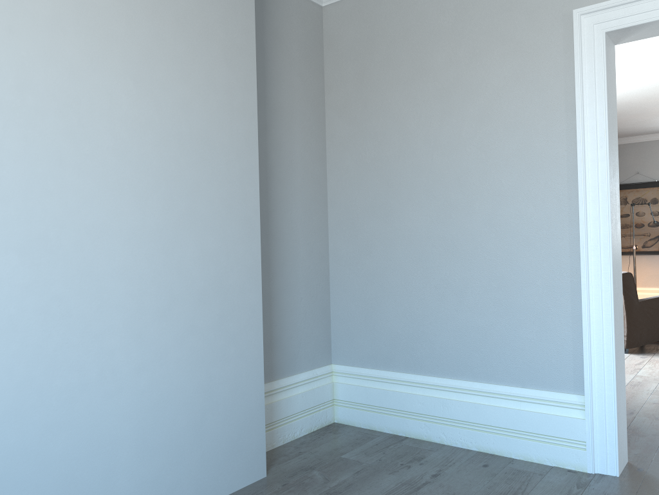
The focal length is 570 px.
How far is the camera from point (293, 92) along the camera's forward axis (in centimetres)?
343

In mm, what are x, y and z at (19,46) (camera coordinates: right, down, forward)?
(-1024, -650, 1886)

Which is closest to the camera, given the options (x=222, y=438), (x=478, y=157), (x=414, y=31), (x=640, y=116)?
(x=222, y=438)

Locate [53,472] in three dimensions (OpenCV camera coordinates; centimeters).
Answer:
(-94, 77, 194)

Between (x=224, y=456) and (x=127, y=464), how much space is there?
51cm

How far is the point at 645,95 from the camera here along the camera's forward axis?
6.49 m

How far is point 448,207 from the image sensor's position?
3.17 metres

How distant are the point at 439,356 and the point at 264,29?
2.09 meters

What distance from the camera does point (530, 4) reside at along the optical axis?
9.47 ft

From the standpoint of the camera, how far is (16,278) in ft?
6.10

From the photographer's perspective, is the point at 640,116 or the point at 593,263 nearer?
the point at 593,263

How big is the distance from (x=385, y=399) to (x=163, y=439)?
58.0 inches

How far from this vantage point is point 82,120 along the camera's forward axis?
2.05m

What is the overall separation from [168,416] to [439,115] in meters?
2.10

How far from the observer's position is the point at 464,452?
3.01 m

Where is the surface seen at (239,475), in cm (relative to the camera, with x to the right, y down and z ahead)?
(-41, 106, 262)

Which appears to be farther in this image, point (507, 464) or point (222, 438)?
point (507, 464)

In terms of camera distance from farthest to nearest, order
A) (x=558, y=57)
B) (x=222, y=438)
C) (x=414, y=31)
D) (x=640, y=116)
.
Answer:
(x=640, y=116) > (x=414, y=31) > (x=558, y=57) > (x=222, y=438)

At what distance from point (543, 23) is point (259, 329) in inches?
81.2

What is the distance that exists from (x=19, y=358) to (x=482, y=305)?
2184 millimetres

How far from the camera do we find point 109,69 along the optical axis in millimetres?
2145

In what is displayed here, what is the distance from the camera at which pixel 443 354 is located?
3191 millimetres
